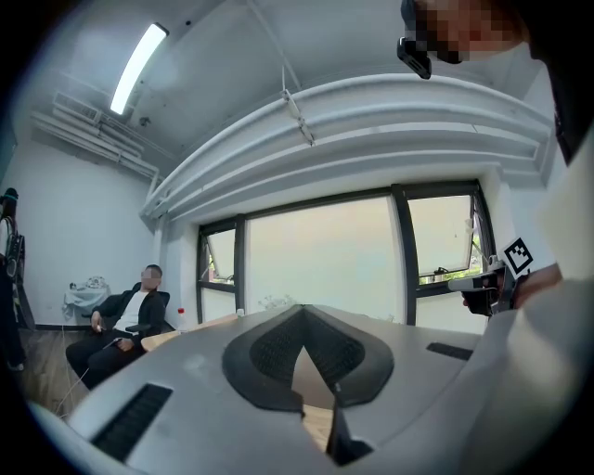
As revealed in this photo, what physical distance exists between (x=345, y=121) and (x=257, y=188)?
35.18 inches

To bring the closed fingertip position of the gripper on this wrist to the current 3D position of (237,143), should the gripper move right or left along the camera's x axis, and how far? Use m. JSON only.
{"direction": "left", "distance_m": 0.432}

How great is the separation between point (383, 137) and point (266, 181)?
1007 millimetres

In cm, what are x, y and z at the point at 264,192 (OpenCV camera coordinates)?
(-30.8, -39.0, 118.5)

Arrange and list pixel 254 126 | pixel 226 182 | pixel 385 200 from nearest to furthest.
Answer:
pixel 254 126 → pixel 385 200 → pixel 226 182

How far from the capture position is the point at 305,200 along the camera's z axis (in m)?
1.323

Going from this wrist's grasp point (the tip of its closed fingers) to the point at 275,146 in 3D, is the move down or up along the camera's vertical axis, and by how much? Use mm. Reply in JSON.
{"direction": "up", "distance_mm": 695}

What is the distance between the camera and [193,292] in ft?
5.443

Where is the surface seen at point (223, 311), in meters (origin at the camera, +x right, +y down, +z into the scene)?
(-0.986, 0.972, 1.572)

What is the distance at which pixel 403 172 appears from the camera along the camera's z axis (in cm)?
83.4

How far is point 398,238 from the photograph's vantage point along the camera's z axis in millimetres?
1021

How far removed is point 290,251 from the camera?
137.4 cm

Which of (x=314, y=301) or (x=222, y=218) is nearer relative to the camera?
(x=314, y=301)

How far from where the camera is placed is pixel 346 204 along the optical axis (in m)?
1.245

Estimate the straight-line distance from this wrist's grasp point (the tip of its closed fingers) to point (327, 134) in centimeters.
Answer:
102.2

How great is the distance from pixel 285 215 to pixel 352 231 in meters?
0.693

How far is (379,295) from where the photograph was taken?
101.7 centimetres

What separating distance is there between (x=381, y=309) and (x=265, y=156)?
1.540 meters

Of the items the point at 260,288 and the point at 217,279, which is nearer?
the point at 260,288

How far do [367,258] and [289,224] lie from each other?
0.805 meters

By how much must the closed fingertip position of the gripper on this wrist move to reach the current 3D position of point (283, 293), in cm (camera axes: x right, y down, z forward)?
(-16.1, 51.1, 121.5)

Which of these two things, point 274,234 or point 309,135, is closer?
point 309,135

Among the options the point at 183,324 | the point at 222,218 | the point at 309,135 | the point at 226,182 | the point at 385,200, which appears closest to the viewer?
the point at 183,324

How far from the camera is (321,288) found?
120.3cm

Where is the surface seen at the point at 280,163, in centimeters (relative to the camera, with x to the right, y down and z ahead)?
(-15.6, -62.4, 111.2)

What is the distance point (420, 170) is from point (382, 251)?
0.708 m

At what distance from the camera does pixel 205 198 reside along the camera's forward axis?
154.8 cm
